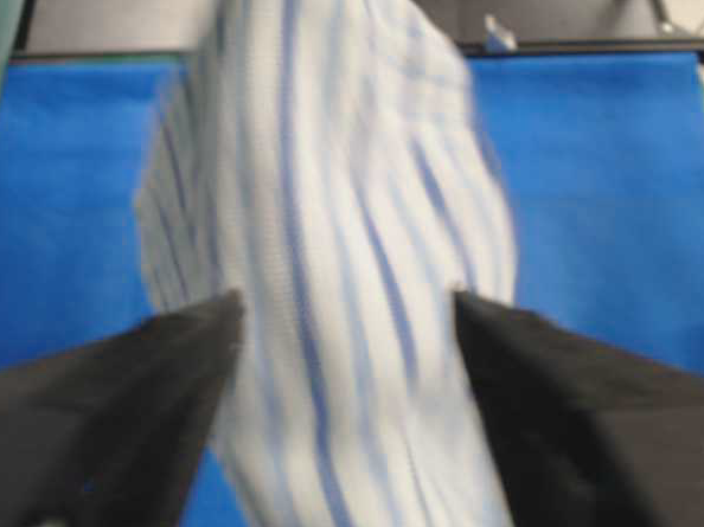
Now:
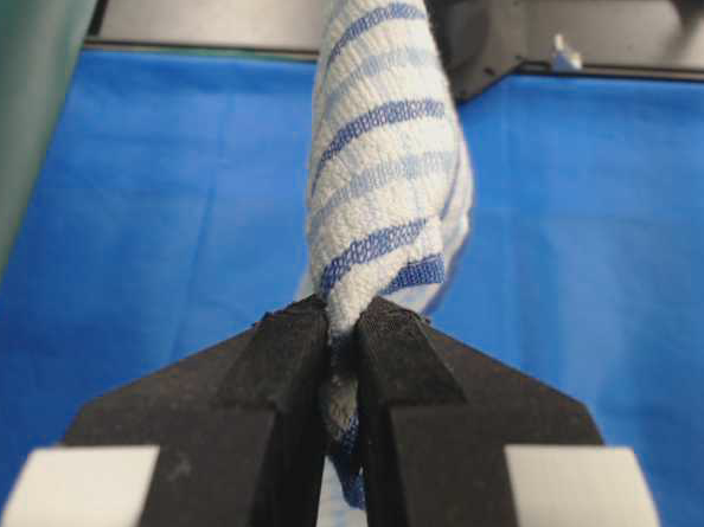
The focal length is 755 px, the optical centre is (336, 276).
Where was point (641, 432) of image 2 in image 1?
hidden
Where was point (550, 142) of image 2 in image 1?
[489, 125]
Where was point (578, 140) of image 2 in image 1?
[517, 121]
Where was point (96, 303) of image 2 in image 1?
[37, 326]
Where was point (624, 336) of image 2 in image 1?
[572, 317]
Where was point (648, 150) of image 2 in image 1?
[587, 127]
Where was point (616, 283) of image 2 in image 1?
[563, 264]
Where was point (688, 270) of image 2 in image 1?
[633, 245]
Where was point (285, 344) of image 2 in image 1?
on the gripper
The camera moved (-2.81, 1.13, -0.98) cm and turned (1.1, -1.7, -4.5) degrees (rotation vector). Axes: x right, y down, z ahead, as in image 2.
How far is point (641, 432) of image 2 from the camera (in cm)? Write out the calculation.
Match in image 1: hidden, so can't triangulate
Depth ≈ 57.2 cm
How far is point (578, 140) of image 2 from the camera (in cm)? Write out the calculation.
Match in image 1: (517, 121)
Lens distortion: small
Without the rotation = (517, 121) rotated by (-1.1, 1.7, 4.5) degrees = (551, 150)
Disparity in x = 551 − 578 = -27 px
Pixels from centre = 551 − 336 = 215 px
Depth = (focal length × move right − pixels from centre × move ahead) / disparity = (755 × (-2.81) − 215 × (-0.98)) / (-27) = (-2121.55 − (-210.7)) / (-27) = -1910.85 / (-27) = 70.8 cm
